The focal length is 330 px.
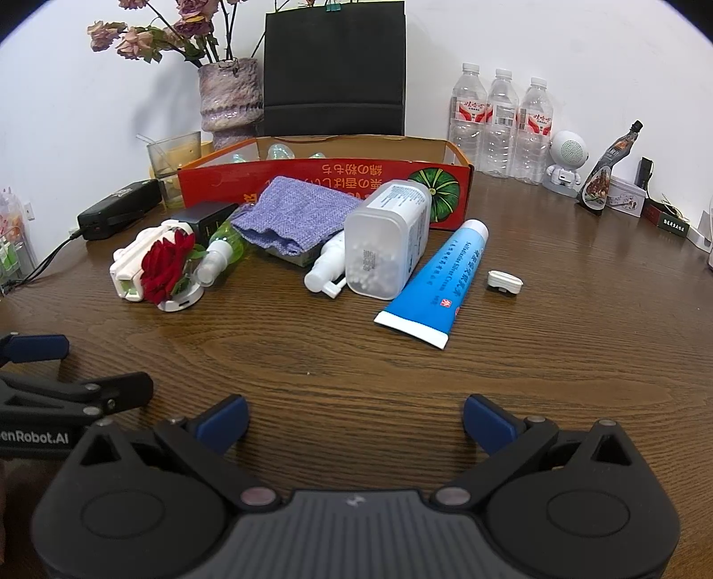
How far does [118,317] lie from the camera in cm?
20.6

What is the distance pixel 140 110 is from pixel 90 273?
0.65 meters

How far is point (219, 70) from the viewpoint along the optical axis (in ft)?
1.42

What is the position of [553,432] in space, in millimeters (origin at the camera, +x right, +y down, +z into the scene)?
(54, 31, 76)

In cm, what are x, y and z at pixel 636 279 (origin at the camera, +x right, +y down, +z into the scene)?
(30.1, -4.2, 26.3)

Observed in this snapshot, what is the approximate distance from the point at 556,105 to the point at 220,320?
2.223ft

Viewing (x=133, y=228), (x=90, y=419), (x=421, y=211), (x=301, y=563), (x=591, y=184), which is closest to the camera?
(x=301, y=563)

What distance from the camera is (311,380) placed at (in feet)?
0.55

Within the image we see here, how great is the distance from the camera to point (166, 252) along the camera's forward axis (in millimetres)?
191

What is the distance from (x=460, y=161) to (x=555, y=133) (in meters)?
0.36

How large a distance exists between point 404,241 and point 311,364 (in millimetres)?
89

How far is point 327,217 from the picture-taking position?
24.8 centimetres

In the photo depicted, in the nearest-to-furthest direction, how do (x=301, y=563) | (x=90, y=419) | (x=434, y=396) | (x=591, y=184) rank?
(x=301, y=563), (x=90, y=419), (x=434, y=396), (x=591, y=184)

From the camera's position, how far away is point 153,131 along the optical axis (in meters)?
0.62

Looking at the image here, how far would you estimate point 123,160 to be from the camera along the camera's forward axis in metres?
0.68

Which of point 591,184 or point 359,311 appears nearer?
point 359,311

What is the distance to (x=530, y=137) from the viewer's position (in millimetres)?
488

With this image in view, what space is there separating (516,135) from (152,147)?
60.6 cm

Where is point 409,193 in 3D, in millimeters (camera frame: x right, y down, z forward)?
(35, -86, 214)

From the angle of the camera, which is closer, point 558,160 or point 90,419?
point 90,419

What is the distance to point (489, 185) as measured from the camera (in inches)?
19.50

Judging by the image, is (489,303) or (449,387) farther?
(489,303)

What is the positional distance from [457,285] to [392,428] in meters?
0.11
